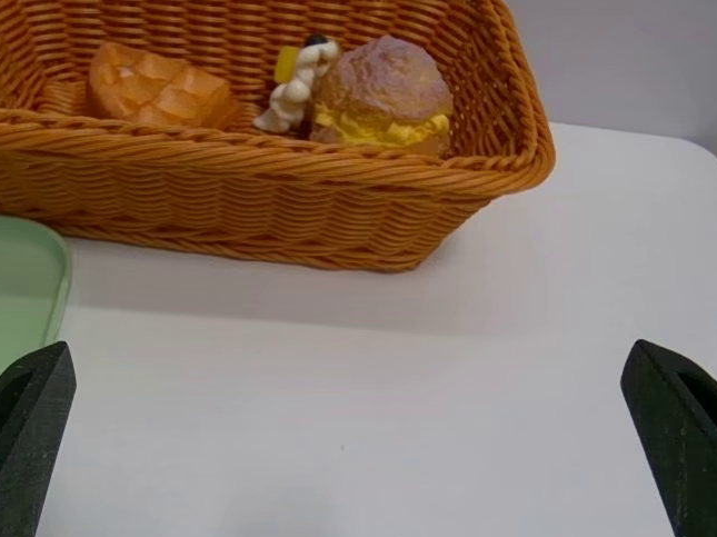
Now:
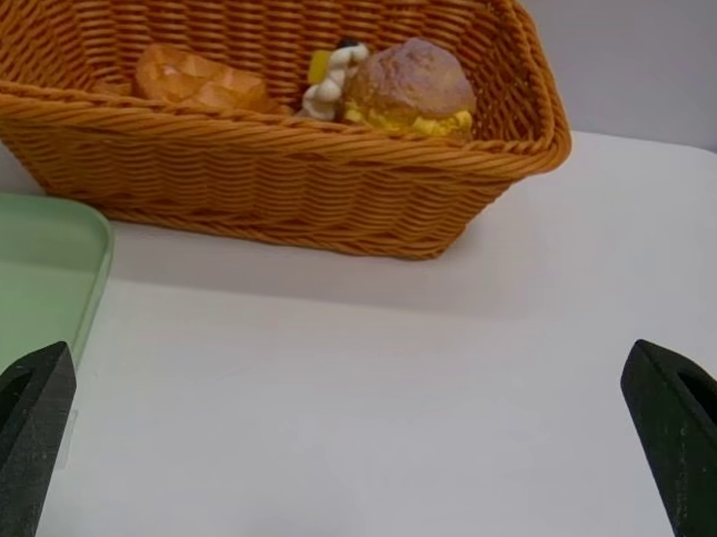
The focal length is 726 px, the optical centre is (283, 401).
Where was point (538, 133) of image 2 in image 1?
[520, 145]
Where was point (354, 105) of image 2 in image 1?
[324, 108]
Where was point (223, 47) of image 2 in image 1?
[184, 41]
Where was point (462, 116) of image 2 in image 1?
[439, 119]
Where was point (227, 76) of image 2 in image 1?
[188, 77]
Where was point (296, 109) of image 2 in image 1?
[263, 108]
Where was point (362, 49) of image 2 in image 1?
[332, 46]
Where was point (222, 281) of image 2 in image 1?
[189, 304]
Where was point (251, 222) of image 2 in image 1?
[218, 239]
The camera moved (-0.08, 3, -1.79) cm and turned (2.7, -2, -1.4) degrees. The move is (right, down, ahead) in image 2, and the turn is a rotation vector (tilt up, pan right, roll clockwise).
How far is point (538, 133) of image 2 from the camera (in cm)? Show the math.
Match in image 1: (520, 145)
Lens distortion: small
Without the rotation = (520, 145) rotated by (-2.7, 2, 1.4) degrees = (550, 186)
Shift in y = 186 - 133 = 53 px
Pixels from centre = 186 - 401 = -215 px
Depth = (focal length * move down - pixels from centre * move ahead) / shift = (726 * 3 - (-215) * (-1.79)) / 53 = (2178 - 384.85) / 53 = 1793.15 / 53 = 33.8 cm
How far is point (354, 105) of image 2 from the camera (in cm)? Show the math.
Match in image 1: (324, 108)
Lens distortion: small
Without the rotation = (324, 108) rotated by (-2.7, 2, 1.4) degrees = (355, 148)
Shift in y = 148 - 105 = 43 px
Pixels from centre = 148 - 401 = -253 px
Depth = (focal length * move down - pixels from centre * move ahead) / shift = (726 * 3 - (-253) * (-1.79)) / 43 = (2178 - 452.87) / 43 = 1725.13 / 43 = 40.1 cm
